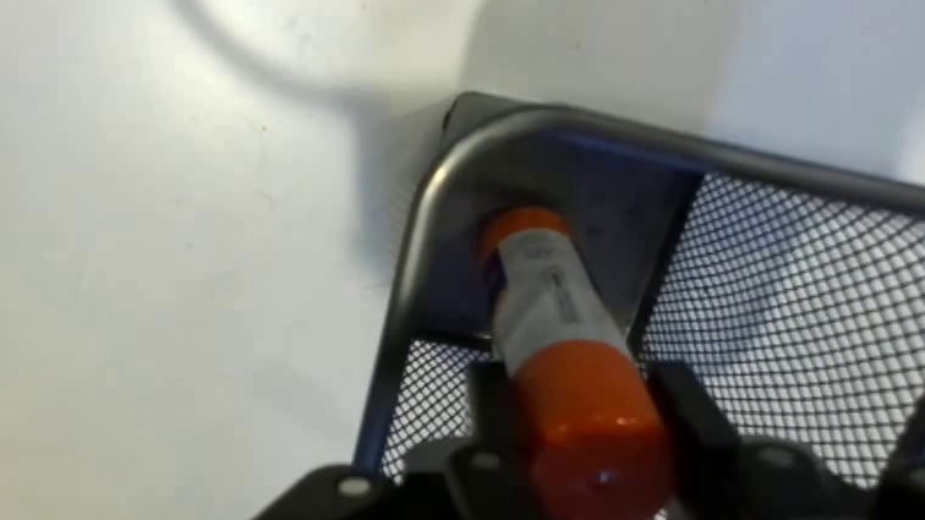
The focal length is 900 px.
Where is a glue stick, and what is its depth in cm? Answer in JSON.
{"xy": [597, 443], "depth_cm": 14.2}
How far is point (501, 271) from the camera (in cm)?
20.9
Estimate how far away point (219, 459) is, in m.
0.275
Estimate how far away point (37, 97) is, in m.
0.226
